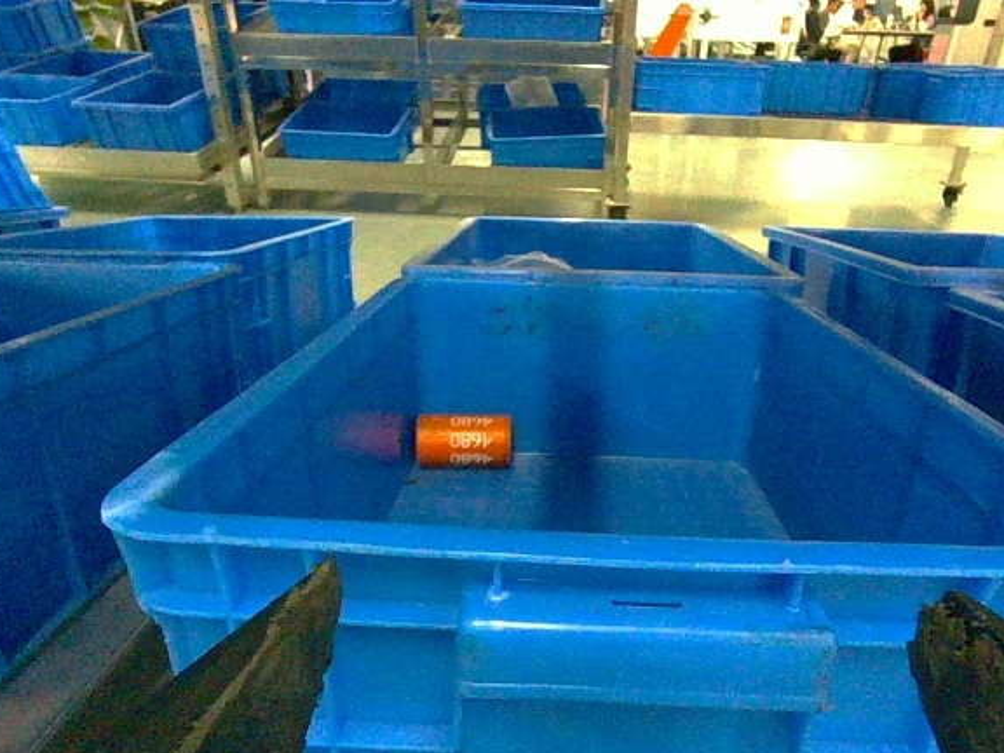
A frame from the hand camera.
Q: gripper aperture needed for the orange cap?
A: Approx. 1.7 inches
Q: real length of the orange cap?
A: Approx. 3.1 inches
Q: Give an estimate of the distance between the orange cap seen at (448, 440) and the large blue crate seen at (731, 509).
A: Approx. 9.3 inches
